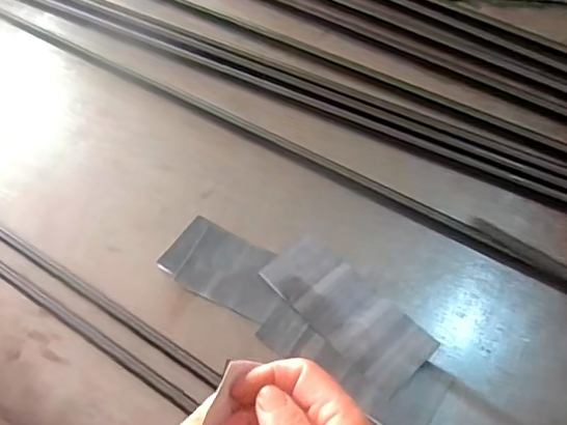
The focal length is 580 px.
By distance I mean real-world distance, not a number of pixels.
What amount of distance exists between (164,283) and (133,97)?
9.05 inches

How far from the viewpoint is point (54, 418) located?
1.624ft

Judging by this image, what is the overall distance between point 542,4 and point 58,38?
1.911 feet

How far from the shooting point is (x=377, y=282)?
21.30 inches

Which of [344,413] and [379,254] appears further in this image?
[379,254]

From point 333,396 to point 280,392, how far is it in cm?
2.9

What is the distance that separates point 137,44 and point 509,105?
431mm

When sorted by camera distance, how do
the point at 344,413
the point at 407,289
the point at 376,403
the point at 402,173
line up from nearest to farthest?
the point at 344,413
the point at 376,403
the point at 407,289
the point at 402,173

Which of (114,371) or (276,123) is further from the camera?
(276,123)

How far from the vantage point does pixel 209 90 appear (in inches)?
26.12

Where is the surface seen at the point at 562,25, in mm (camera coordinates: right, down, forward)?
(323, -217, 677)

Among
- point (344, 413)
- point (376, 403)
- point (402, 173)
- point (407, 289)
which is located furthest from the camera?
point (402, 173)

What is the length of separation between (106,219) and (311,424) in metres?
0.355

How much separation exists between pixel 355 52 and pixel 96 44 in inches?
12.18

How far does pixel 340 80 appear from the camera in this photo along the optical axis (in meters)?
0.674

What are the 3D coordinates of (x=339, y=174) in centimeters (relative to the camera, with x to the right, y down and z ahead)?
(5.7, -3.9, 60.2)

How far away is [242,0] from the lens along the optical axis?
73.0cm

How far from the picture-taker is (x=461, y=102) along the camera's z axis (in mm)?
648

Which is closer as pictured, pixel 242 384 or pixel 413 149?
pixel 242 384

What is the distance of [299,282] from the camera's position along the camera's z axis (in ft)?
1.783

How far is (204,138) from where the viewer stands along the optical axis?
62.4 cm

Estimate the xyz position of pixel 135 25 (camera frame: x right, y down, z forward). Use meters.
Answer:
(-0.179, -0.227, 0.708)

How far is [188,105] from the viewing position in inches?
25.54
